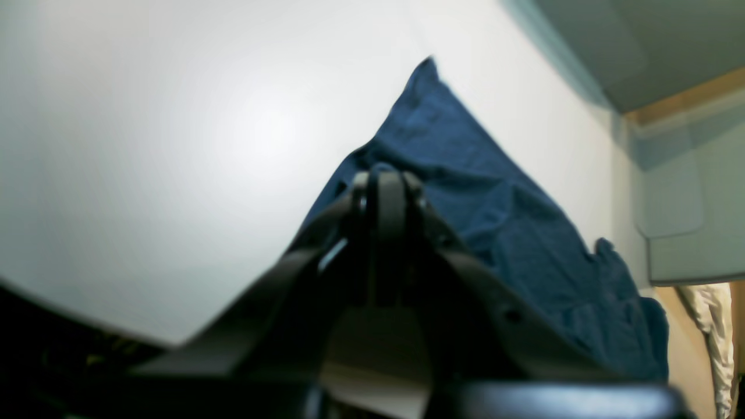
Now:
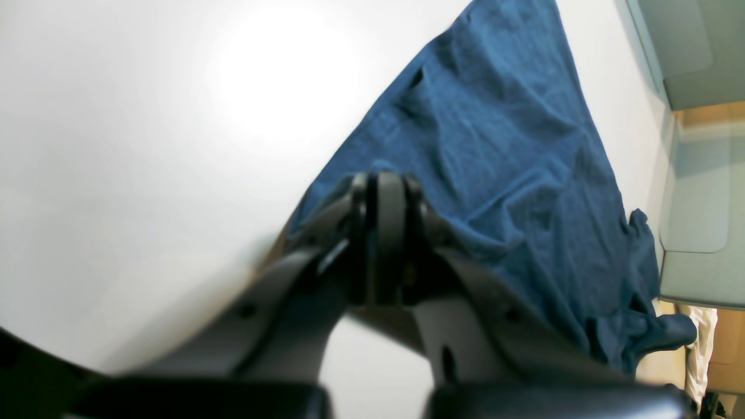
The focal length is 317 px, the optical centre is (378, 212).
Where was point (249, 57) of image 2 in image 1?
[242, 147]
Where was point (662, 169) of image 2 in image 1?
[622, 166]
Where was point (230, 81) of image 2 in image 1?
[231, 164]
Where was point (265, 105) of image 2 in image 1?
[255, 175]
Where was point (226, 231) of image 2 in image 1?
[238, 259]
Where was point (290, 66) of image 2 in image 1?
[269, 148]
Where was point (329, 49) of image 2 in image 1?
[294, 131]
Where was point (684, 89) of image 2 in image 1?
[628, 95]
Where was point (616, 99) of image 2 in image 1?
[553, 117]
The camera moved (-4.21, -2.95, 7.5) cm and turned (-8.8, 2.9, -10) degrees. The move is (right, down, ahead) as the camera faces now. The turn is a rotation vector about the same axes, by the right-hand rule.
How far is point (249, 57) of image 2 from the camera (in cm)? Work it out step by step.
Same point in image 1: (242, 147)
Lens distortion: small
Corrected for the turn = (242, 147) rotated by (8.8, -2.9, 10) degrees = (234, 66)
Disparity in x = 234 - 249 = -15 px
Pixels from centre = 234 - 378 = -144 px
Depth = (focal length * move right - pixels from centre * move ahead) / disparity = (317 * (-4.21) - (-144) * 7.5) / (-15) = (-1334.57 - (-1080)) / (-15) = -254.57 / (-15) = 17.0 cm
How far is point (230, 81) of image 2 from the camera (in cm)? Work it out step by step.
Same point in image 1: (231, 164)
Lens distortion: small
Corrected for the turn = (231, 164) rotated by (8.8, -2.9, 10) degrees = (220, 82)
Disparity in x = 220 - 230 = -10 px
Pixels from centre = 220 - 378 = -158 px
Depth = (focal length * move right - pixels from centre * move ahead) / disparity = (317 * (-4.21) - (-158) * 7.5) / (-10) = (-1334.57 - (-1185)) / (-10) = -149.57 / (-10) = 15.0 cm
